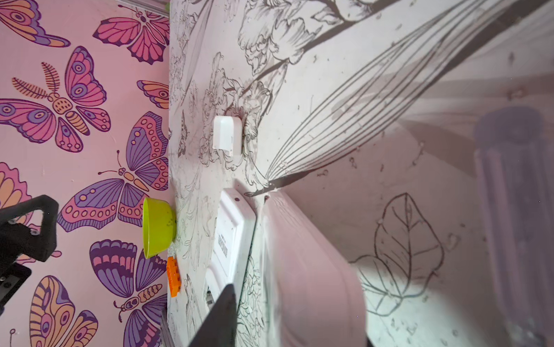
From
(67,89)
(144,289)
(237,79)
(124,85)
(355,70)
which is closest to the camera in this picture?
(355,70)

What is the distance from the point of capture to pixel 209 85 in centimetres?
31.1

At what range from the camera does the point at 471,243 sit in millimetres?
84

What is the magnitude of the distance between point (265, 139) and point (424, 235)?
0.13 metres

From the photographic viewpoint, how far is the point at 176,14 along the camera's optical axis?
47.2cm

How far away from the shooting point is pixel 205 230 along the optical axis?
333mm

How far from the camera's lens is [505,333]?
7.8 centimetres

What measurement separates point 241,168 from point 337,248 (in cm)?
13.1

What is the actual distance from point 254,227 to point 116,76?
0.55 metres

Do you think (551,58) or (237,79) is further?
(237,79)

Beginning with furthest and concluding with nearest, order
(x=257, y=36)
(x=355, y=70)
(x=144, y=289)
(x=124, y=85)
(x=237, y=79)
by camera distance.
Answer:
1. (x=144, y=289)
2. (x=124, y=85)
3. (x=237, y=79)
4. (x=257, y=36)
5. (x=355, y=70)

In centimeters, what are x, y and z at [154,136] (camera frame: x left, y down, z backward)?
(31.0, -8.9, -59.4)

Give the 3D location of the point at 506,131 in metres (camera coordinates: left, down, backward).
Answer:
(-0.075, -0.013, -0.075)

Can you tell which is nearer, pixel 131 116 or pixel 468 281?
pixel 468 281

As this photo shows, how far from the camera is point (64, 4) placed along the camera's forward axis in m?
0.48

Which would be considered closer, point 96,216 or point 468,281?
point 468,281

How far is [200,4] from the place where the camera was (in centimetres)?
34.5

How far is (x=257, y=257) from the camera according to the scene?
21.0 centimetres

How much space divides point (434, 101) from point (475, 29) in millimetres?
25

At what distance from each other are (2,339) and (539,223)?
777 mm

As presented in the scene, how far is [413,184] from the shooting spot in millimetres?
100

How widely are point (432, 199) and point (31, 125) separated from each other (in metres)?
0.68

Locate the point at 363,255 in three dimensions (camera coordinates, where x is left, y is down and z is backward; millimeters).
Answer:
(-44, 39, -121)
